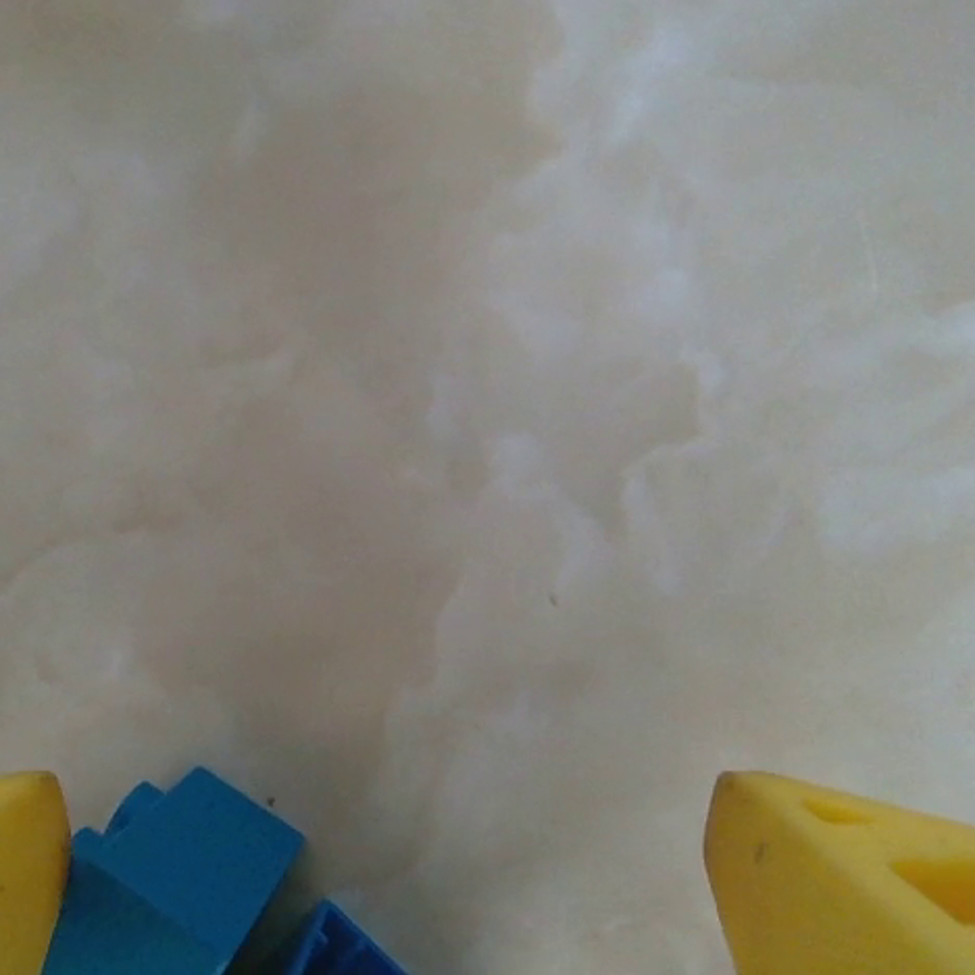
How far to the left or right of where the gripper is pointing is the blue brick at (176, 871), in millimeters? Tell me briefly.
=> I'd say 26mm to the left.
